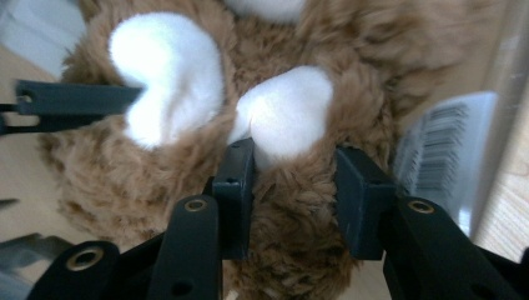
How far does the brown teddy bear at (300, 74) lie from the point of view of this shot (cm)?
Somewhere near 8.4 cm.
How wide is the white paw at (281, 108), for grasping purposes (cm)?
About 3.1 cm.
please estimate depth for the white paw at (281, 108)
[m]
Roughly 0.081 m.
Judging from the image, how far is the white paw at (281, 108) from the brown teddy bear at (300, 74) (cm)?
~1.3 cm
